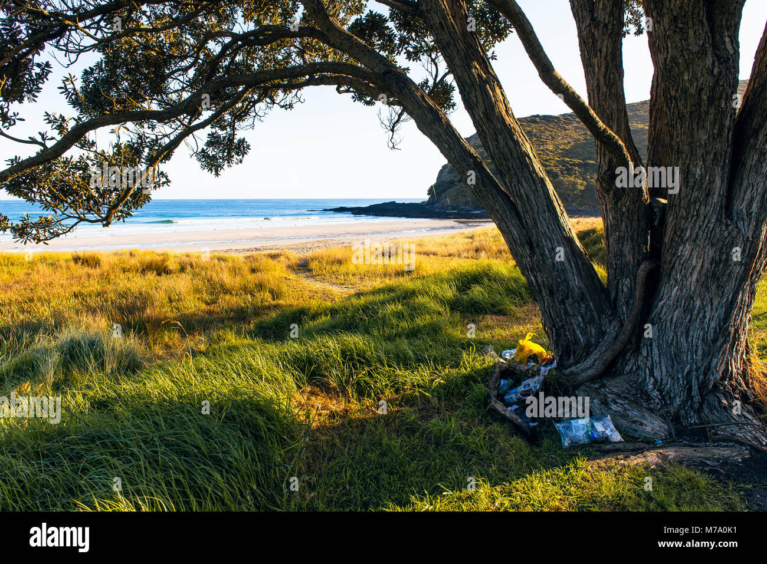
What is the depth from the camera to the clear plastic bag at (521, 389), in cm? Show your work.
Opposite edges: (503, 397), (543, 379)
Actual size across the view ~ 43.6 cm
Size in pixels = sqrt((543 - 503)**2 + (397 - 379)**2) = 44 px
Focal length ~ 380 px
Distance = focal length * actual size / size in pixels = 380 * 43.6 / 44 = 376.5 cm
